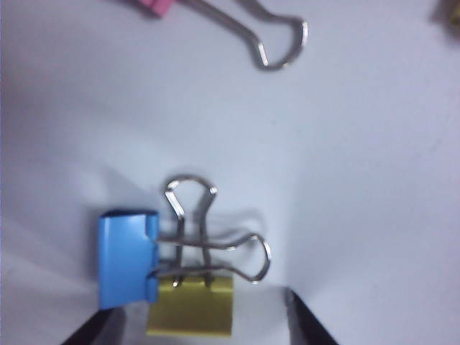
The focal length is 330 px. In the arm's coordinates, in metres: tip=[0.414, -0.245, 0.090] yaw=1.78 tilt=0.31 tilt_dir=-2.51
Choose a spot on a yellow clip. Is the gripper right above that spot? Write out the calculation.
Yellow clip: at (190, 308)
Going straight down, the gripper lands at: (204, 302)
Error right in the picture: about -0.004 m
Error up in the picture: about -0.002 m
Picture right, in the arm's axes = (cos(yaw), sin(yaw)) = (cos(1.78), sin(1.78)) = (-0.208, 0.978)
Picture up, in the arm's axes = (-sin(yaw), cos(yaw)) = (-0.978, -0.208)
Move = error right * picture right + error up * picture up = -0.004 * (-0.208, 0.978) + (-0.002) * (-0.978, -0.208) = (0.003, -0.003) m
Goal = tip + move = (0.414, -0.245) + (0.003, -0.003) = (0.417, -0.248) m
Length of the move = sqrt(0.003^2 + (-0.003)^2) = 0.004 m
Lined up (within 0.02 m)? 0.004 < 0.02, so yes
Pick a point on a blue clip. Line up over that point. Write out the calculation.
Blue clip: at (129, 259)
Going straight down, the gripper lands at: (204, 302)
Error right in the picture: about -0.021 m
Error up in the picture: about 0.014 m
Picture right, in the arm's axes = (cos(yaw), sin(yaw)) = (cos(1.78), sin(1.78)) = (-0.208, 0.978)
Picture up, in the arm's axes = (-sin(yaw), cos(yaw)) = (-0.978, -0.208)
Move = error right * picture right + error up * picture up = -0.021 * (-0.208, 0.978) + 0.014 * (-0.978, -0.208) = (-0.009, -0.023) m
Goal = tip + move = (0.414, -0.245) + (-0.009, -0.023) = (0.405, -0.268) m
Length of the move = sqrt((-0.009)^2 + (-0.023)^2) = 0.025 m
Already lined up (within 0.02 m)? 0.025 >= 0.02, so no
